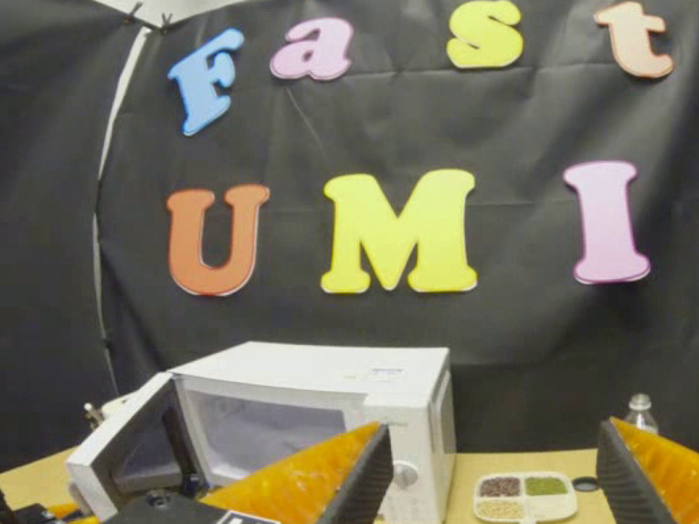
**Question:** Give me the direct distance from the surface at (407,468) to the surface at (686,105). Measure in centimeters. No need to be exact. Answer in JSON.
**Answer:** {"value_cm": 99}

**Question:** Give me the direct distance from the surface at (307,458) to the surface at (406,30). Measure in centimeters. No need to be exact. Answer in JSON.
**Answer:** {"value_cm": 109}

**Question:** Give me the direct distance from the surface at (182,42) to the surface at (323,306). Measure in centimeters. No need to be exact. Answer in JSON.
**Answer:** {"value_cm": 100}

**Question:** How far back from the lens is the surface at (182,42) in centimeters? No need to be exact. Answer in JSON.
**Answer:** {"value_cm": 106}

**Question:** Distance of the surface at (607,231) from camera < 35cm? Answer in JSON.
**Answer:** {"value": false}

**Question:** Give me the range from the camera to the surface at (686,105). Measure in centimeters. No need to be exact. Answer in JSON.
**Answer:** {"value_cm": 66}

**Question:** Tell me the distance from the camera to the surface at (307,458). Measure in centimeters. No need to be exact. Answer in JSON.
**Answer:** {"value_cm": 12}

